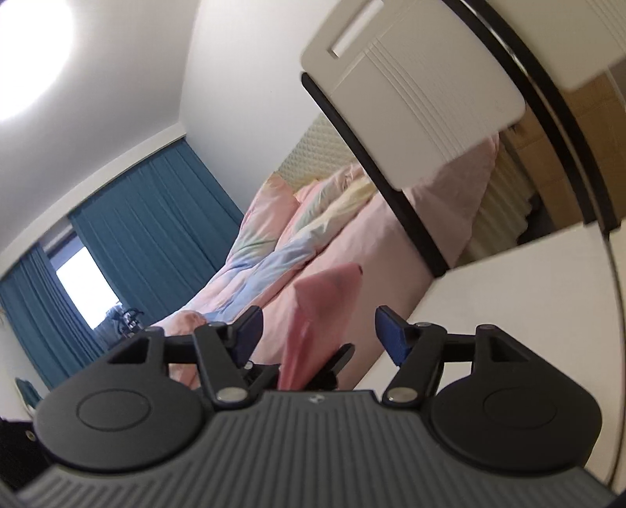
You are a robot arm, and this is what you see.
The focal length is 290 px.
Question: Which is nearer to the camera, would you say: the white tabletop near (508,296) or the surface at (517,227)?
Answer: the white tabletop near (508,296)

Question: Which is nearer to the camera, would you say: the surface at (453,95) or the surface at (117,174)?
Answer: the surface at (453,95)

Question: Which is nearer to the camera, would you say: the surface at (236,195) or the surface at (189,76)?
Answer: the surface at (189,76)

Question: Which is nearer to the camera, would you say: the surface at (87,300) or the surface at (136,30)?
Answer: the surface at (136,30)

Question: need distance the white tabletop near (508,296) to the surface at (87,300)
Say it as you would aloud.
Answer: three hundred thirty-six centimetres

